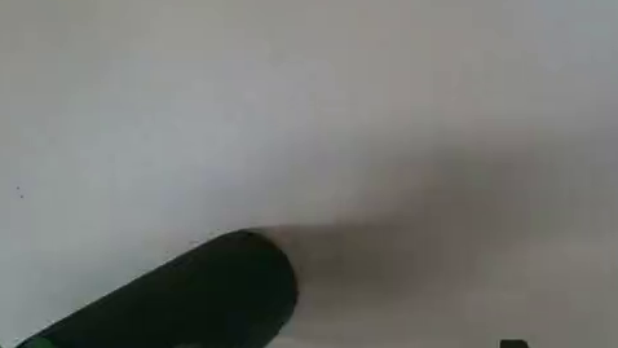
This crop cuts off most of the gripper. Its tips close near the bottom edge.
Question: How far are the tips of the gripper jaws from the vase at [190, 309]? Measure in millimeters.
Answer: 188

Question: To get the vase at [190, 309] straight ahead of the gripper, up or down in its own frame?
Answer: down

